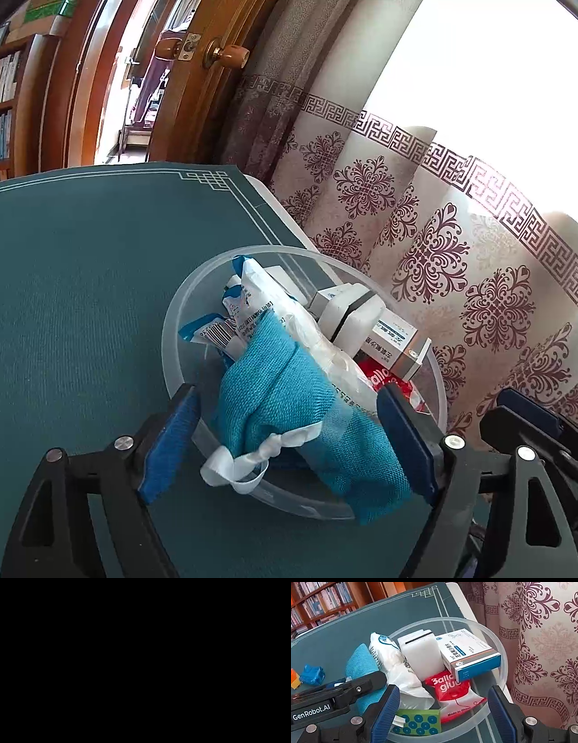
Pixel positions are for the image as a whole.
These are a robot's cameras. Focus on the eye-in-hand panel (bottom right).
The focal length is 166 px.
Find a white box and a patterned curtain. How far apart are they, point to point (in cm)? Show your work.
White box: at (421, 655), depth ≈ 21.1 cm
Patterned curtain: at (577, 623), depth ≈ 20.5 cm
Gap across the image ≈ 25.4 cm
Depth gap = 21.1 − 20.5 = 0.6 cm
Total distance = √(gap across the image² + depth gap²) = √(25.4² + 0.6²) = 25.4 cm
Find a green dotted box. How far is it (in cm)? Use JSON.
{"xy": [420, 721], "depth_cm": 16.0}
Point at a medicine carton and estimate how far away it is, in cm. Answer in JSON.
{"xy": [469, 655], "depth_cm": 20.3}
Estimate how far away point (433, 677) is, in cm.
21.0
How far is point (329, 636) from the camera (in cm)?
45.6
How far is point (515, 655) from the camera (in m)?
0.639
